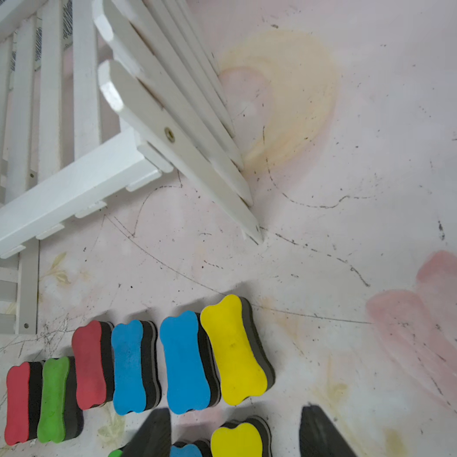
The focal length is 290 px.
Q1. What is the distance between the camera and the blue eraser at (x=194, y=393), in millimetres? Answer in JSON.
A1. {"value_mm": 224}

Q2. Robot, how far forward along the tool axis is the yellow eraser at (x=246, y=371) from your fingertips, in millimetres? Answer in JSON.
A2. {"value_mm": 91}

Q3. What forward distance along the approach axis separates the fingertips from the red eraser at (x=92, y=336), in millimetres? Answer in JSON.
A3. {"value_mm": 155}

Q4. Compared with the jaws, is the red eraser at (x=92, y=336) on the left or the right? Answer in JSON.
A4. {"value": "left"}

